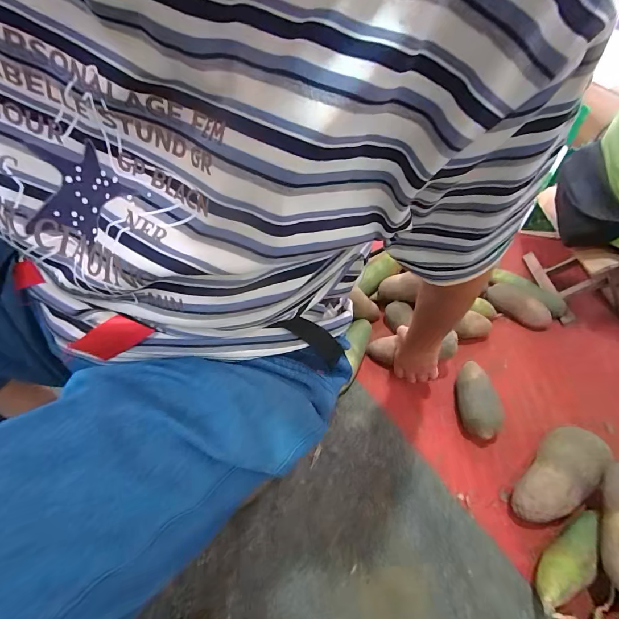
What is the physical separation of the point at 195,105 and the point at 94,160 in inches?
2.75

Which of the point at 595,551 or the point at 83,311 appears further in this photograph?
the point at 595,551

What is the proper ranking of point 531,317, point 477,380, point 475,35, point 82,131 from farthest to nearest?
point 531,317 > point 477,380 > point 82,131 > point 475,35

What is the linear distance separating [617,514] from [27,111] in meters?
0.714

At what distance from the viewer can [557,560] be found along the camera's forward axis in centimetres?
44.9

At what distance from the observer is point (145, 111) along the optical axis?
161mm

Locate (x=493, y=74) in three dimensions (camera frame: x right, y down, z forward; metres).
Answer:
(0.074, -0.094, 0.134)

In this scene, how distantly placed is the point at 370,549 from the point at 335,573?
0.195 ft

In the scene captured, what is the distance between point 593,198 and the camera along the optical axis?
0.652 metres

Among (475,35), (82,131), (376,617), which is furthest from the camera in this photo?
(376,617)

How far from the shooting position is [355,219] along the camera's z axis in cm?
19.8

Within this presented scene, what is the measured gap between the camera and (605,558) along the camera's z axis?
1.398ft

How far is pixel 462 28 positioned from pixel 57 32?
0.556 ft

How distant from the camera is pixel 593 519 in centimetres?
48.6

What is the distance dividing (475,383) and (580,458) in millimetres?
179

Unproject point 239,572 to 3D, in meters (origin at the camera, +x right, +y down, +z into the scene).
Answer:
(-0.096, 0.363, 0.462)

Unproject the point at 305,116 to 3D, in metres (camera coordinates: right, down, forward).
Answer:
(-0.002, -0.078, 0.135)

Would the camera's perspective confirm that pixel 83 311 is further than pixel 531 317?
No

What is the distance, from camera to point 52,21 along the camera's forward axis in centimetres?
14.3

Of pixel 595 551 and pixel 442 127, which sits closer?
pixel 442 127

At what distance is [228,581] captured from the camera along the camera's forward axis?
454 millimetres

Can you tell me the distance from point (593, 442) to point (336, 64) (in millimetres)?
679

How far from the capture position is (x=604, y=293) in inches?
34.14
